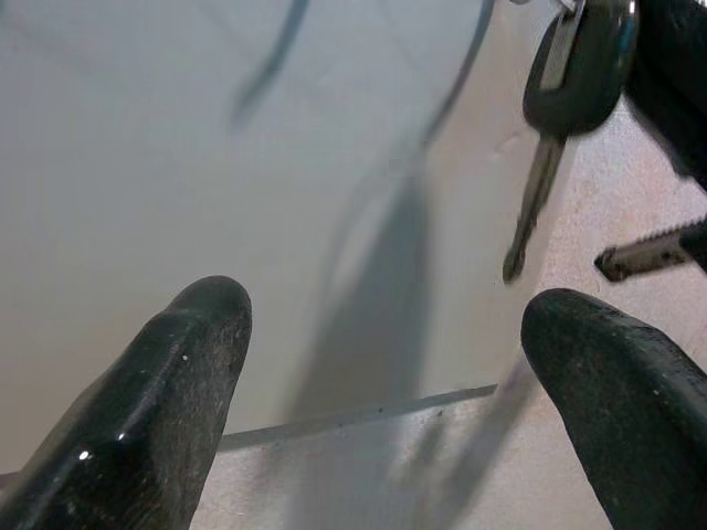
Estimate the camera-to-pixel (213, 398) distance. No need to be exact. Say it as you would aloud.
eight centimetres

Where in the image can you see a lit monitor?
not visible

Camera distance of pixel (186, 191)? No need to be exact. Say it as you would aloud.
thirteen centimetres

